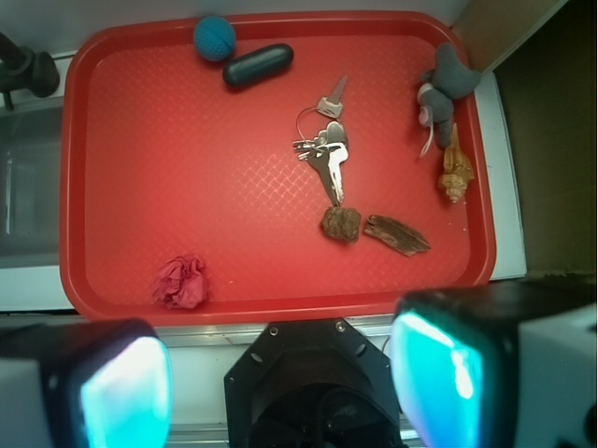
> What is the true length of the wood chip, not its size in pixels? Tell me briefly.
close to 6.5cm
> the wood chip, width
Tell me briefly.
roughly 2.5cm
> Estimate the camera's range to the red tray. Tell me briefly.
Close to 30.7cm.
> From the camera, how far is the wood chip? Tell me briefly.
Around 28.7cm.
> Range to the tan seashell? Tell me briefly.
About 28.1cm.
